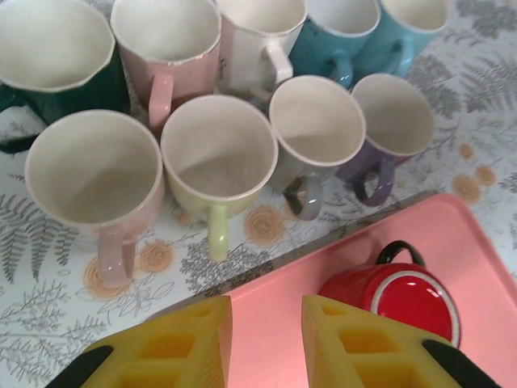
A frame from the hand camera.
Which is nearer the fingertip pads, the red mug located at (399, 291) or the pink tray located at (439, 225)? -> the red mug
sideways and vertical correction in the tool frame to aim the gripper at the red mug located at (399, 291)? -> right by 9.9 cm, down by 9.2 cm
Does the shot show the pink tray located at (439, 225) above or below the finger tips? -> above
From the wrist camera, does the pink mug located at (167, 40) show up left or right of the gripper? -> left
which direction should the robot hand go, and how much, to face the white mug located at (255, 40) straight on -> left by 0.7 cm, up by 7.4 cm
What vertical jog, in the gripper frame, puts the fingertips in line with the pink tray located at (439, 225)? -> down by 11.4 cm
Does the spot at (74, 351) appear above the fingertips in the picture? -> no
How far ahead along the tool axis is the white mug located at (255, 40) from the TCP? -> ~21.6 cm
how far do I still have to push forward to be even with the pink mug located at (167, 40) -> ~23.6 cm
